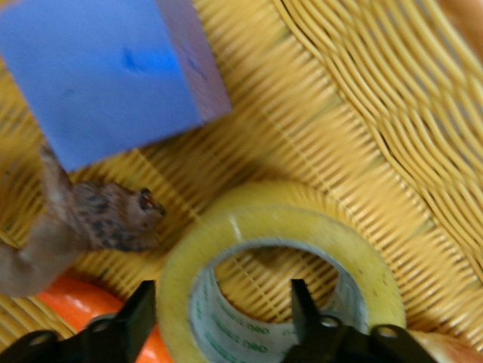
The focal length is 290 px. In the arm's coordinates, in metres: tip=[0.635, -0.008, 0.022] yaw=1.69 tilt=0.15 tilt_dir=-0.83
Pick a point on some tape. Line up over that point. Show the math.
Tape: at (274, 213)
Where the gripper would land: (229, 272)
Offset right in the picture ≈ 0.028 m
Offset up in the picture ≈ 0.054 m
Picture right, in the arm's axes = (cos(yaw), sin(yaw)) = (cos(1.69), sin(1.69)) = (-0.119, 0.993)
Picture up, in the arm's axes = (-sin(yaw), cos(yaw)) = (-0.993, -0.119)
Move = offset right × picture right + offset up × picture up = 0.028 × (-0.119, 0.993) + 0.054 × (-0.993, -0.119) = (-0.057, 0.021) m
Goal = tip + move = (0.635, -0.008) + (-0.057, 0.021) = (0.578, 0.013) m
Distance to move = √((-0.057)² + 0.021²) = 0.061 m
Lined up already (within 0.02 m)? 0.061 ≥ 0.02, so no
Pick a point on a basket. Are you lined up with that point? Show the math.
Basket: at (356, 94)
Where the gripper would land: (229, 272)
Offset right in the picture ≈ 0.067 m
Offset up in the picture ≈ 0.105 m
Picture right, in the arm's axes = (cos(yaw), sin(yaw)) = (cos(1.69), sin(1.69)) = (-0.119, 0.993)
Picture up, in the arm's axes = (-sin(yaw), cos(yaw)) = (-0.993, -0.119)
Move = offset right × picture right + offset up × picture up = 0.067 × (-0.119, 0.993) + 0.105 × (-0.993, -0.119) = (-0.112, 0.054) m
Goal = tip + move = (0.635, -0.008) + (-0.112, 0.054) = (0.523, 0.046) m
Distance to move = √((-0.112)² + 0.054²) = 0.124 m
Lined up (within 0.02 m)? 0.124 ≥ 0.02, so no
